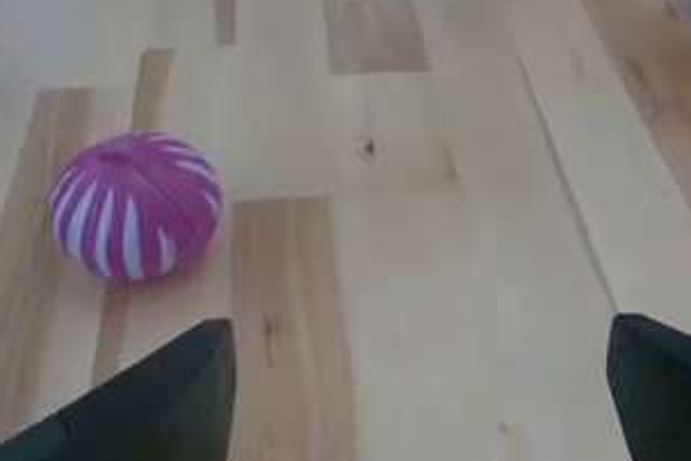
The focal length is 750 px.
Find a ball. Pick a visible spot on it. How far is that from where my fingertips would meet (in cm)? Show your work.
Where the fingertips would meet: at (426, 345), depth ~ 10.9 cm
Ball: at (135, 190), depth ~ 23.5 cm
Ahead = object depth - fingertip depth = 23.5 - 10.9 = 12.6 cm
Right of the fingertips ~ -8.0 cm
Down from the fingertips ~ -2.7 cm
Total distance = sqrt(ahead**2 + right**2 + down**2) = sqrt(12.6**2 + (-8.0)**2 + (-2.7)**2) = 15.2 cm
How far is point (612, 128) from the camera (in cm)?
32.0
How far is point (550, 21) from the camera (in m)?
0.37
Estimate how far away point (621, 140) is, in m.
0.31
